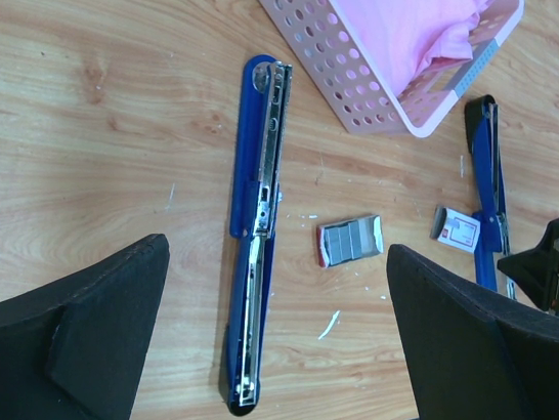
What's the camera's distance to pixel (514, 327) (m)?
Answer:
0.074 m.
From the camera's viewpoint, is pixel (126, 372) closer in than pixel (471, 261)? Write 1 for yes and 0 for no.
Answer:
1
Do you think pixel (535, 283) or pixel (419, 326) is closer to the camera?
Answer:
Pixel (419, 326).
For this image, determine the depth of pixel (294, 354). In m, please.
Answer:
0.369 m.
Give the depth of pixel (366, 297) relative to the camera. In m, please.
Answer:
0.409 m.
